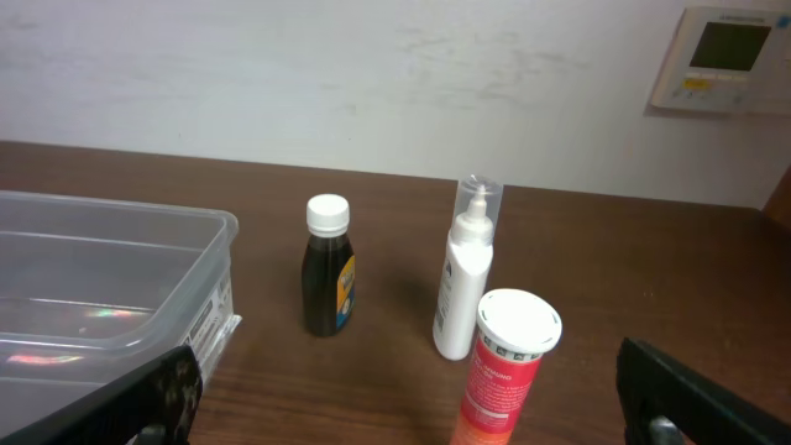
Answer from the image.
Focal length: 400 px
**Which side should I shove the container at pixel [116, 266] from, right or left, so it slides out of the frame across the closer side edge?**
right

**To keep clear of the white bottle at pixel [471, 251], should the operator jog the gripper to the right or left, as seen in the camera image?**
left

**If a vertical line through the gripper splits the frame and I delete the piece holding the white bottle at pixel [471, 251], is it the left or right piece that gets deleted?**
right

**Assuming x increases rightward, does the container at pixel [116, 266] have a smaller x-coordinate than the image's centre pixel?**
yes

